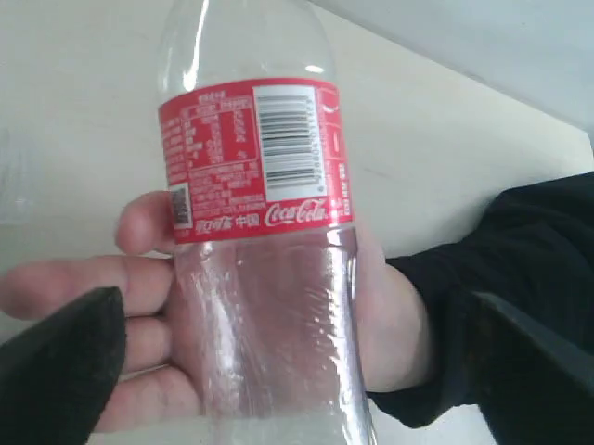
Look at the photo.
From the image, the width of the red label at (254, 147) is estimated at 0.052m.
